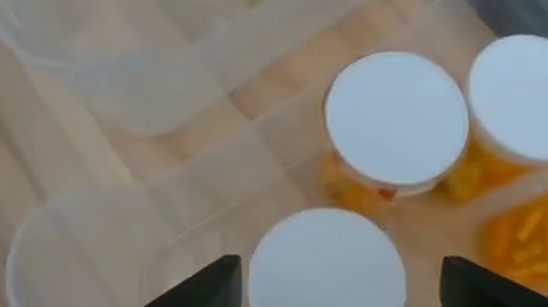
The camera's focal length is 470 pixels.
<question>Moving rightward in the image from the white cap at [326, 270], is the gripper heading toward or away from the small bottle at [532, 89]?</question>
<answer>Toward.</answer>
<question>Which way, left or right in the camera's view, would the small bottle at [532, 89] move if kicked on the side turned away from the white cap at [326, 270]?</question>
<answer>Left.</answer>
